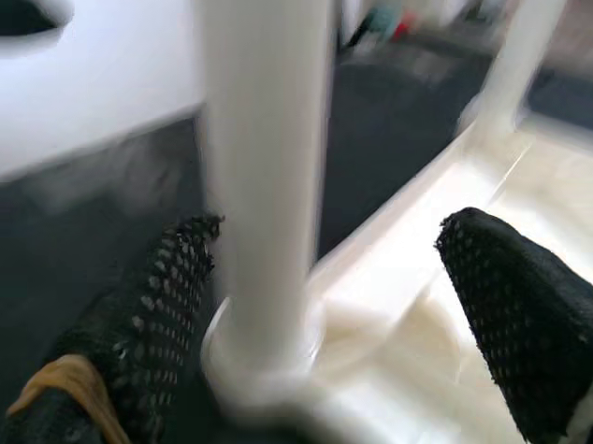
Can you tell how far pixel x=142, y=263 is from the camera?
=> roughly 7.2 cm
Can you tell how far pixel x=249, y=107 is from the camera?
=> roughly 9.0 cm
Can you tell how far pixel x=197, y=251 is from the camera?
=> roughly 8.7 cm
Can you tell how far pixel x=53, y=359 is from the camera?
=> roughly 5.9 cm
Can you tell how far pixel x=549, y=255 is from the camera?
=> roughly 7.2 cm
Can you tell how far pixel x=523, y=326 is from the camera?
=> roughly 6.8 cm
